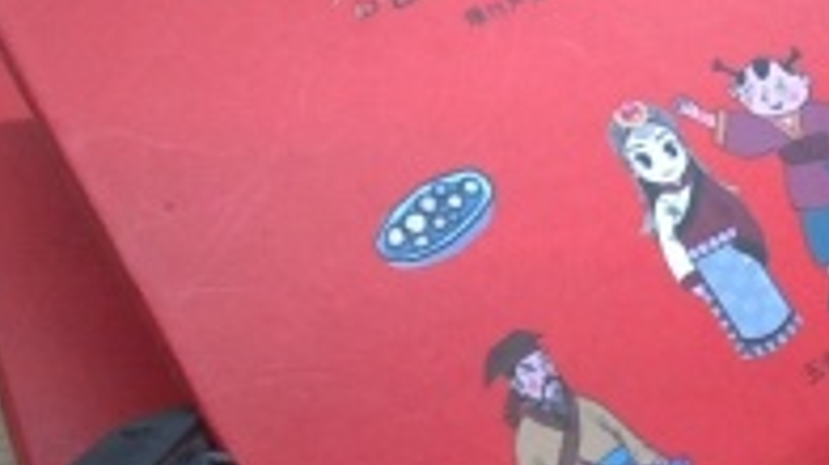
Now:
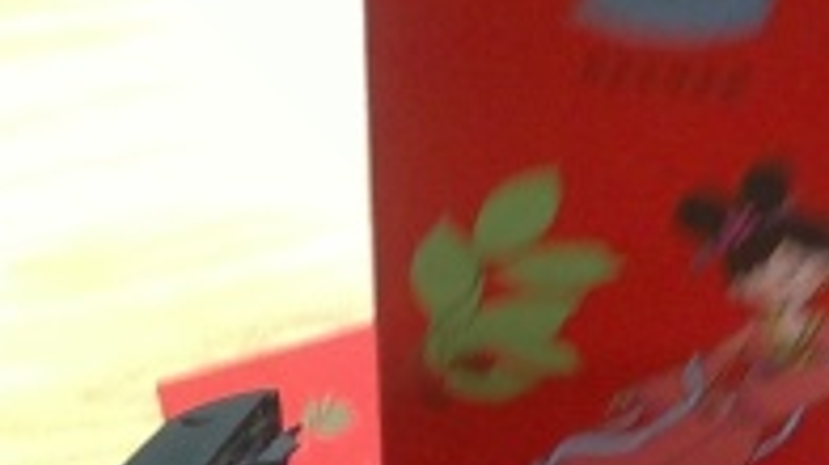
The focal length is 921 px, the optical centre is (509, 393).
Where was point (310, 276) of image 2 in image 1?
hidden
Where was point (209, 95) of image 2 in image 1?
out of view
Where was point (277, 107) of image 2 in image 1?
out of view
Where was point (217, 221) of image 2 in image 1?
out of view
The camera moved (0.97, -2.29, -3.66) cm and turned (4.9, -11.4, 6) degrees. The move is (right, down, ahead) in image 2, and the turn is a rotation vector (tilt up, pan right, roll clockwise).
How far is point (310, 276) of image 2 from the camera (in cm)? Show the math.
In image 1: hidden, so can't triangulate
Estimated depth ≈ 26.7 cm
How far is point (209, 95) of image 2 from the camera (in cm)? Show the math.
In image 1: out of view, so can't triangulate
Estimated depth ≈ 32.6 cm
